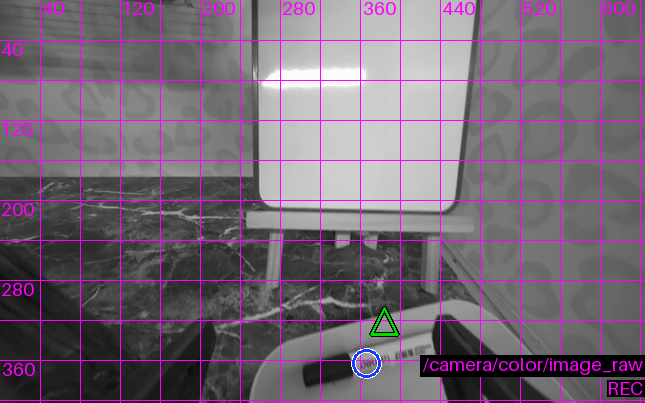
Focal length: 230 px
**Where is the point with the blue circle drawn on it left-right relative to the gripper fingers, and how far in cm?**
3.6 centimetres to the right

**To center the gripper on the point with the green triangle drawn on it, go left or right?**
Right

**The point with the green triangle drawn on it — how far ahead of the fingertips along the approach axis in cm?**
6.2 centimetres

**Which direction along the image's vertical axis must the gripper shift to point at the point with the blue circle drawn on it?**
Down

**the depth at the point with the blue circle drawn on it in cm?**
18.0 centimetres

